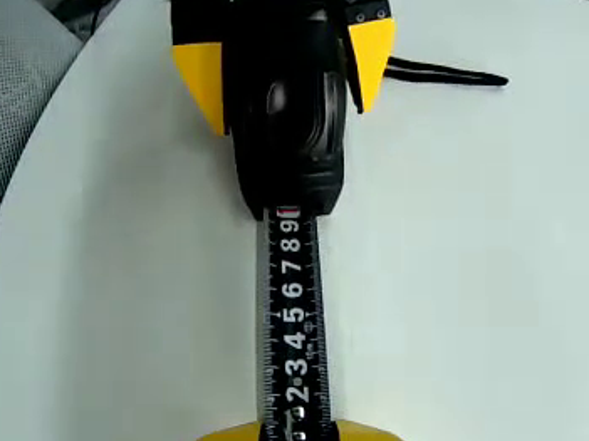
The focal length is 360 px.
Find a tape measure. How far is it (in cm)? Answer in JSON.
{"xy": [294, 398], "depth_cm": 11.7}
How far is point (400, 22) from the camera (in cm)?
23.8
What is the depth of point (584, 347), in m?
0.129
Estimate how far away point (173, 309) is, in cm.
14.4
